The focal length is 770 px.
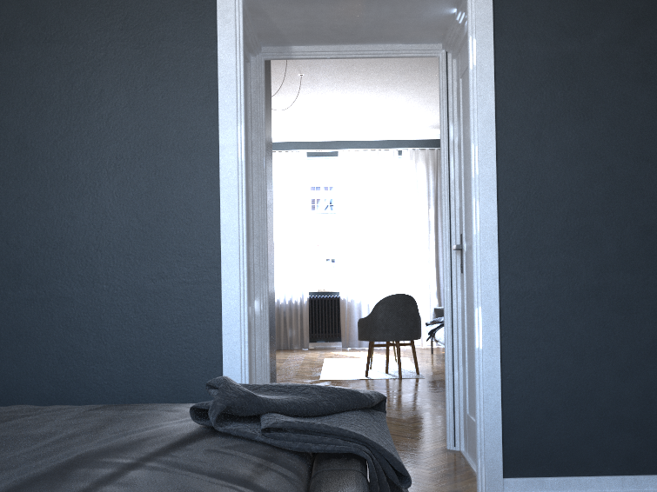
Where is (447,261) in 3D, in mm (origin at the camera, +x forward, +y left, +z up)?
(4222, -655, -84)

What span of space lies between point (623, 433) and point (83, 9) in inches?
116

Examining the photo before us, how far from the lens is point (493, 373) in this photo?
10.6 ft

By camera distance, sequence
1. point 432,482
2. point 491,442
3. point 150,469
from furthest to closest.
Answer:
point 432,482 > point 491,442 > point 150,469

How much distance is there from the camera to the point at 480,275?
10.7 feet

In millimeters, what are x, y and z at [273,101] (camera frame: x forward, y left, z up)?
(8835, 620, 1642)

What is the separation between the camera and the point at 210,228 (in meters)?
3.31

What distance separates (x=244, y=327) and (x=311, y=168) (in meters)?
8.10

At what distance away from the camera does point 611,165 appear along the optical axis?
3.30 m

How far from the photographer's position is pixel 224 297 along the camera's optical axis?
3.27 m

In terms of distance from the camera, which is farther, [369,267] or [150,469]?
[369,267]

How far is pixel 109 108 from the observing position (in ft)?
11.0

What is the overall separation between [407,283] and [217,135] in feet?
25.1

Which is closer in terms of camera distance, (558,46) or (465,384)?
(558,46)

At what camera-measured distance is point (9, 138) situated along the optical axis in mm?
3350

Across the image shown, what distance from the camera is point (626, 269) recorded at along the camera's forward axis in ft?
10.7

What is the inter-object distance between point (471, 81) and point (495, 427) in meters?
1.48

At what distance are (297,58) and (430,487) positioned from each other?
7.82ft

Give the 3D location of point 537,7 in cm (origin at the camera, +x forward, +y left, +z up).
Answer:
(333, -90, 103)

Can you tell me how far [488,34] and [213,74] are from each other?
3.89 feet

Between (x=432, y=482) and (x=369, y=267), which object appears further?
(x=369, y=267)

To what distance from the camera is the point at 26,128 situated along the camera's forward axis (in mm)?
3349

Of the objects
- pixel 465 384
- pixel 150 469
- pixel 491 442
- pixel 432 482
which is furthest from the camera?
pixel 465 384
